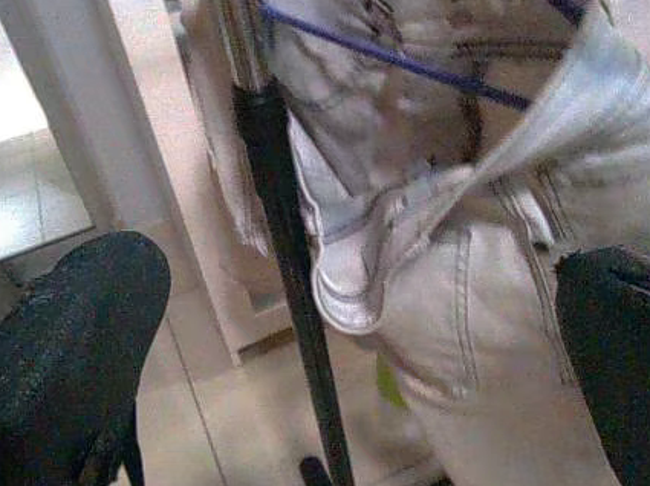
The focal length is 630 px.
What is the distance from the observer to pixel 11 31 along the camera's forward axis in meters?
1.019

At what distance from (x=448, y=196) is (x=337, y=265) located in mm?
138

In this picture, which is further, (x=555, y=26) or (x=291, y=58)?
(x=291, y=58)

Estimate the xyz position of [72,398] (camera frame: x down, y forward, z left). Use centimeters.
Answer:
(1.7, 6.9, 2.8)

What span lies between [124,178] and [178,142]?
34.9cm

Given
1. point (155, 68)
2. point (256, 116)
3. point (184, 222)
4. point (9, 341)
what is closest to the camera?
point (9, 341)

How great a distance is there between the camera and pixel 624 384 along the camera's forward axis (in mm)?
83

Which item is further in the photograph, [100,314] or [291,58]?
[291,58]

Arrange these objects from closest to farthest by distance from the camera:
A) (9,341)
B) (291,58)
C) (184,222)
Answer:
(9,341) → (291,58) → (184,222)

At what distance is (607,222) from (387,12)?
0.168m

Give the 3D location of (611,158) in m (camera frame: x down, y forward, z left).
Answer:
(-0.040, 0.290, -0.133)

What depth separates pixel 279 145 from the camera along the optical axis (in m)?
0.370

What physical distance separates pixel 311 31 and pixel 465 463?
1.156 feet

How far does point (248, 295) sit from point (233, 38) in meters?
0.718

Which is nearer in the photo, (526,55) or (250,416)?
(526,55)

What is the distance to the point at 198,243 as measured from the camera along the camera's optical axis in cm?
93.2

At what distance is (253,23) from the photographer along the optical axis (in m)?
0.325

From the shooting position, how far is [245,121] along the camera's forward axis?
0.355 meters

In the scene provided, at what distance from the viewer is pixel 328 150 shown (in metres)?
0.463

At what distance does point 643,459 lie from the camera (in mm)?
80

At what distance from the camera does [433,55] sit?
13.64 inches

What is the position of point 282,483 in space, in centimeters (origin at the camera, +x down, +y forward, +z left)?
(35.7, 93.5, 6.4)

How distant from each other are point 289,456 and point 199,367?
0.233 m
